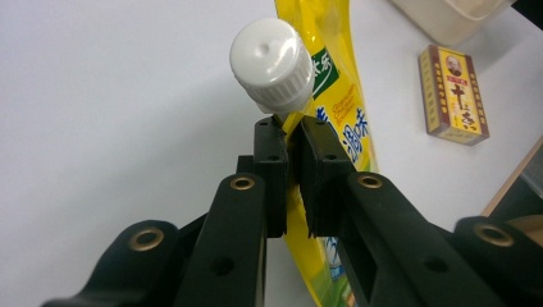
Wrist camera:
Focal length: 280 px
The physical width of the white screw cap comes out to 2.4 centimetres.
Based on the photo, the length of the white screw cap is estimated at 3.5 centimetres.
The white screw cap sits 9.0 centimetres from the camera.
